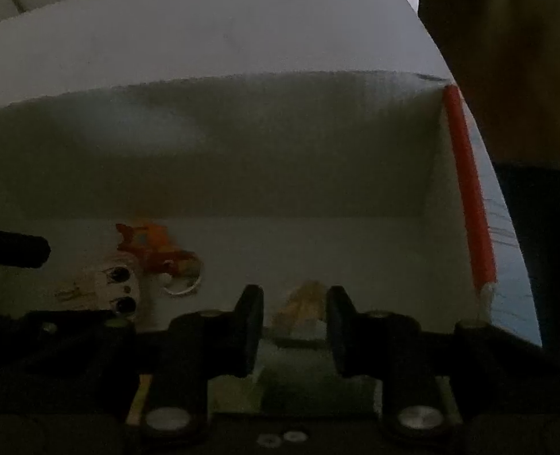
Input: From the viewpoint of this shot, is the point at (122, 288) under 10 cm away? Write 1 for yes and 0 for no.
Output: 0
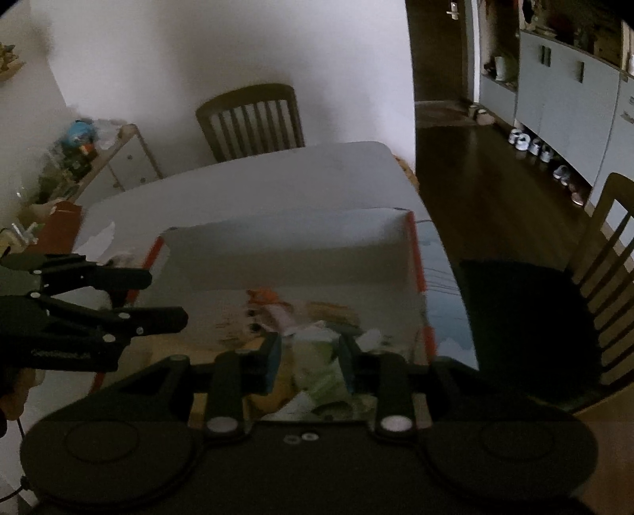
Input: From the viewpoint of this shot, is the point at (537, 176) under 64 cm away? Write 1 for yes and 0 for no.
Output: 0
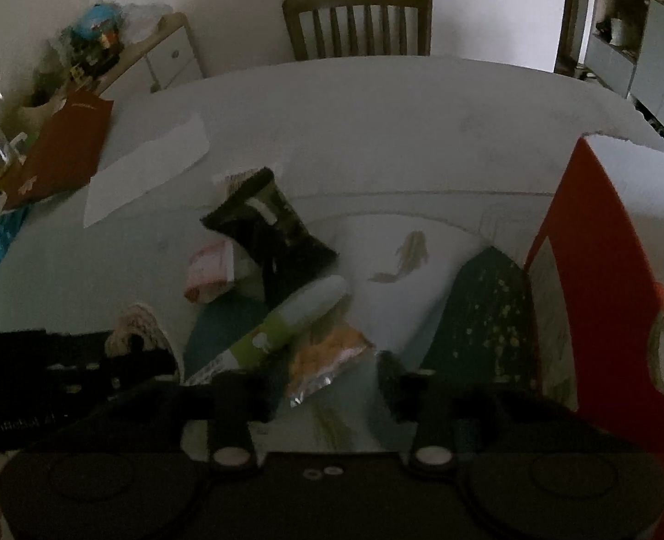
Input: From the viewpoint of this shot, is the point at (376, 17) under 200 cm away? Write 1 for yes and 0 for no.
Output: 1
